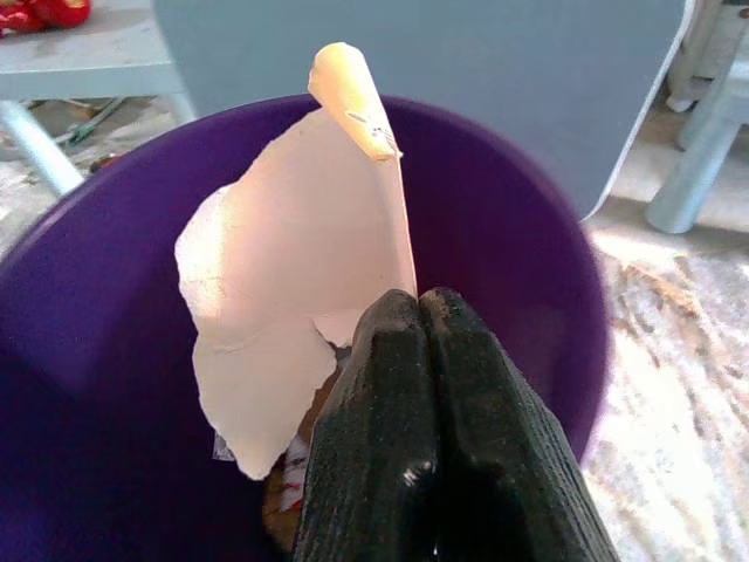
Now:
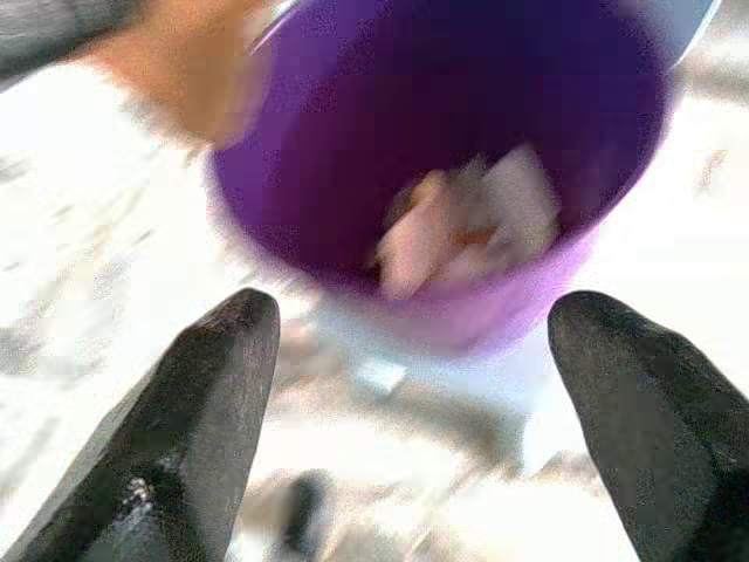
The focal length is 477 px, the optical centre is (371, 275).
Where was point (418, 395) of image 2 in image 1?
out of view
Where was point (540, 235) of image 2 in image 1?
hidden
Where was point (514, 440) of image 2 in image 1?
out of view
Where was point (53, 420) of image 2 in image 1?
out of view
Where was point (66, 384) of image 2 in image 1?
out of view
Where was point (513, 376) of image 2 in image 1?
out of view
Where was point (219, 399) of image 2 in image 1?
on the gripper
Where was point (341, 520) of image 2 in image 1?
out of view
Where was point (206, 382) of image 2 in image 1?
on the gripper
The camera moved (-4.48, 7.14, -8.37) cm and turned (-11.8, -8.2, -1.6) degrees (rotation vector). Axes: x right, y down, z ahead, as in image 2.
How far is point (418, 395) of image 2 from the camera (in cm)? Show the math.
Same point in image 1: out of view, so can't triangulate
Depth by eye ≈ 80.0 cm
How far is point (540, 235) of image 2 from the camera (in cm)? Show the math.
Same point in image 1: hidden, so can't triangulate
Depth by eye ≈ 47.9 cm
